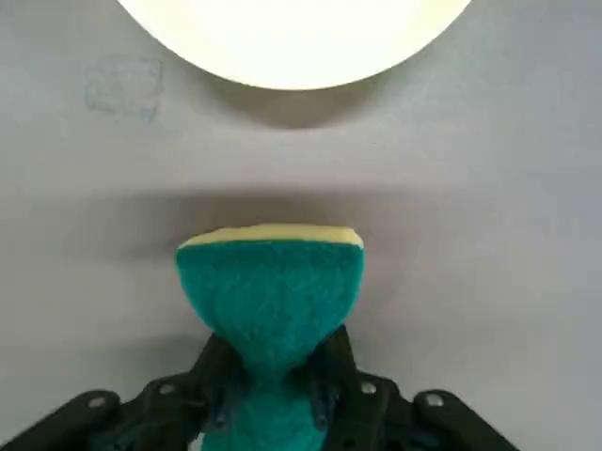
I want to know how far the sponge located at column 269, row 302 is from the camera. It's about 4.7 inches away.
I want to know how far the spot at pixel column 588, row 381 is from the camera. It's about 6.8 inches away.
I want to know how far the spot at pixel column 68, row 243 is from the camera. It's about 6.2 inches away.
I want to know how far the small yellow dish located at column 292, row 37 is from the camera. It's about 5.4 inches away.
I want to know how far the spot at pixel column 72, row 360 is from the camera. It's about 6.7 inches away.
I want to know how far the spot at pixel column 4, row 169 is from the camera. It's about 5.9 inches away.
